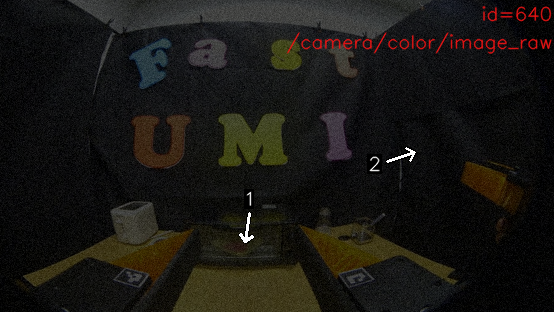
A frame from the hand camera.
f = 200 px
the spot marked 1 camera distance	50.1 centimeters
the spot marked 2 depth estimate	91.4 centimeters
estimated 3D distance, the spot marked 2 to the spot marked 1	98.6 centimeters
